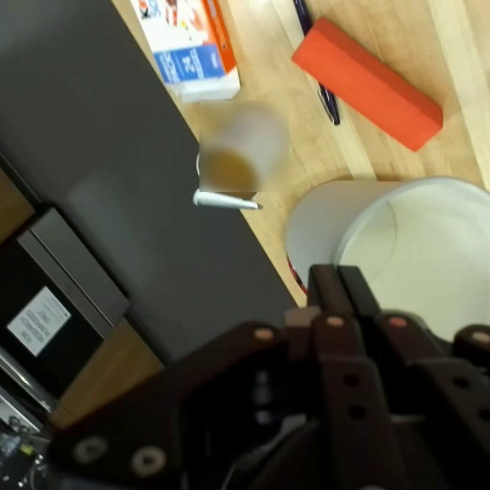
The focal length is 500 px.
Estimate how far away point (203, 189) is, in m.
0.564
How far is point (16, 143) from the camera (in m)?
2.481
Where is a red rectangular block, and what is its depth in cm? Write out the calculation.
Position in the image: (367, 84)
Edge pixels: (306, 37), (433, 136)
Apparent size = √((433 - 306)² + (136 - 37)²) = 161 px
Physical size ≈ 14.7 cm
Depth = focal length · physical size / apparent size = 500 · 14.7 / 161 = 45.7 cm
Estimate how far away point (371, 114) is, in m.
0.463
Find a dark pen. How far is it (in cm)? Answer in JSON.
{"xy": [328, 105], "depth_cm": 51.2}
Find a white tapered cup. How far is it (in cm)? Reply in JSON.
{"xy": [415, 248], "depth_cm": 24.0}
